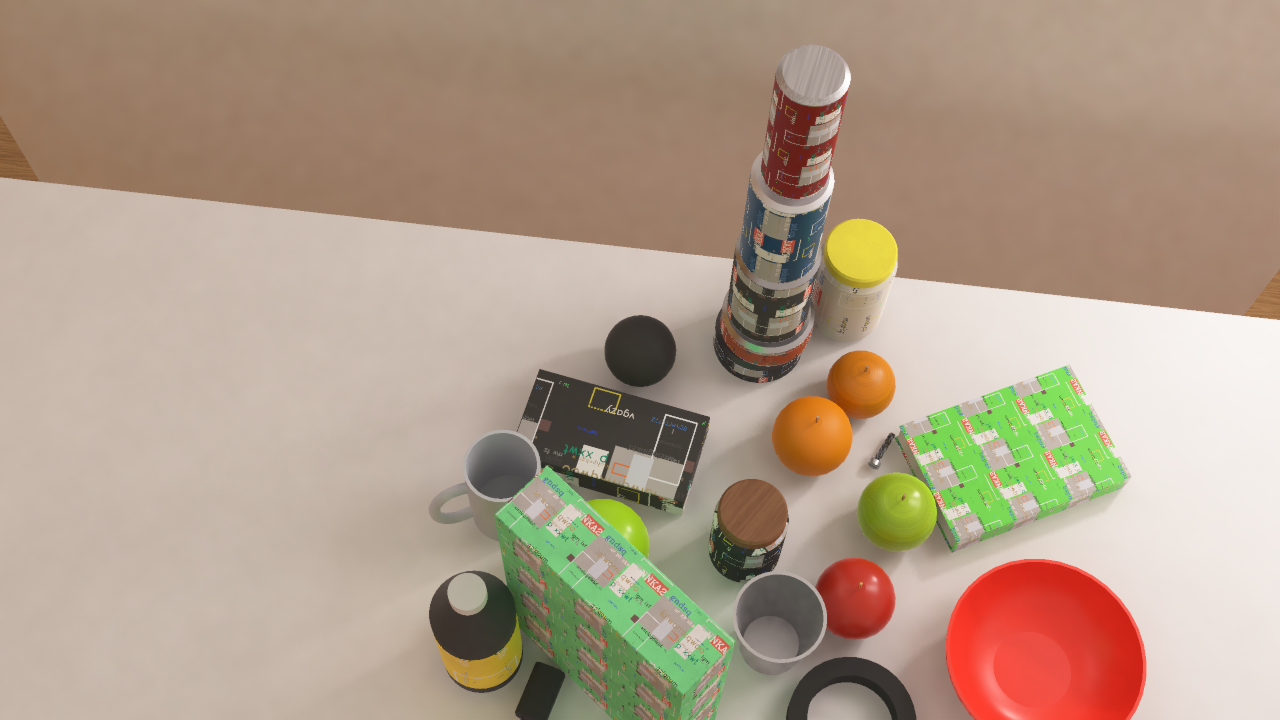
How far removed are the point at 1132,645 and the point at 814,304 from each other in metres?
0.414

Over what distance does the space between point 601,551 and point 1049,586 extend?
0.467 meters

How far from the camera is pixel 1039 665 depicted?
140.1 cm

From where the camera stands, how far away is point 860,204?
71.78 inches

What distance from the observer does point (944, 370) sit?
152.7cm

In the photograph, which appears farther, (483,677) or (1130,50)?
(1130,50)

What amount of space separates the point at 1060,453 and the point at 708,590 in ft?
1.128

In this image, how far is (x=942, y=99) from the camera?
162.7 centimetres

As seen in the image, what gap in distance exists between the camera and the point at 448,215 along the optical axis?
1.955 meters

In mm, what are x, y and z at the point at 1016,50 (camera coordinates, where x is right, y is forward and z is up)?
(360, 1543, 296)

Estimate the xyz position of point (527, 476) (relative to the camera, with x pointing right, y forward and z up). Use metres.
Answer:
(-0.102, 1.457, -0.105)

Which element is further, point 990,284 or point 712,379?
point 990,284

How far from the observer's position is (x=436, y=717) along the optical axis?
137.6 cm

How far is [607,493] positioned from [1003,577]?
1.172ft

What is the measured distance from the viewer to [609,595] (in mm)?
1140

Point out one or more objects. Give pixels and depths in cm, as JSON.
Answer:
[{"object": "ball", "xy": [640, 351], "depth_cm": 145.9}, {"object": "cup", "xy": [778, 621], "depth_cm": 141.4}]

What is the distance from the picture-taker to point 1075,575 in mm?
1394
